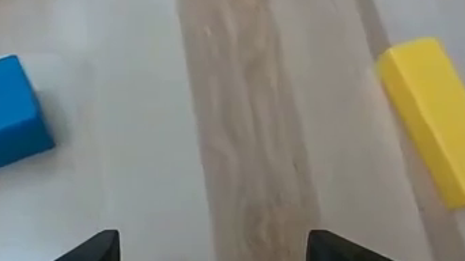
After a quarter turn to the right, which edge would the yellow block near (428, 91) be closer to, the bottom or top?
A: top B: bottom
B: bottom

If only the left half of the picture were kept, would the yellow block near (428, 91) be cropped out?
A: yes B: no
A: yes

